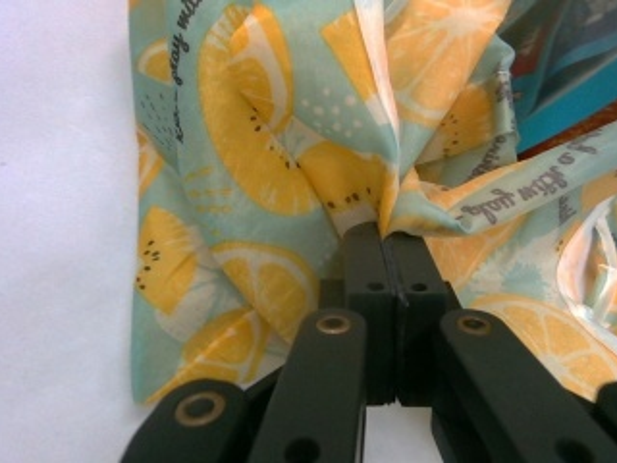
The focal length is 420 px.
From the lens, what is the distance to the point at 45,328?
0.114 meters

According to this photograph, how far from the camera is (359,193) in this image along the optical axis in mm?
95

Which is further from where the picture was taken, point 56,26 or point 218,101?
point 56,26

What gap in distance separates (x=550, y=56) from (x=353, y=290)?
0.085 m

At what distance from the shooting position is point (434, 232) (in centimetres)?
9.3

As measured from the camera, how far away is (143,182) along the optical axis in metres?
0.130

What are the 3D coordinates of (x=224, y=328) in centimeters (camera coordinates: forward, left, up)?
(9.6, 1.9, -2.2)

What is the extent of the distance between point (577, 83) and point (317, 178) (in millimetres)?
71

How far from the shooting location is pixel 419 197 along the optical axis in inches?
3.62

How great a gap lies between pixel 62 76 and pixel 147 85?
0.052 metres

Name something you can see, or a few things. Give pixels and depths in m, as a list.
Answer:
- fabric (384,228): 0.094 m

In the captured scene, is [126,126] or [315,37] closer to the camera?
[315,37]

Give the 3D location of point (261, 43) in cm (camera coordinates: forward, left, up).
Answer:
(8.2, 0.9, 3.7)

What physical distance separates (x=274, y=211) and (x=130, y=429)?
2.88 inches

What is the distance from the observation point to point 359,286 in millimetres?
76

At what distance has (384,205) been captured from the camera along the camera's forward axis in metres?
0.091

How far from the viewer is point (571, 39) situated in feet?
0.338
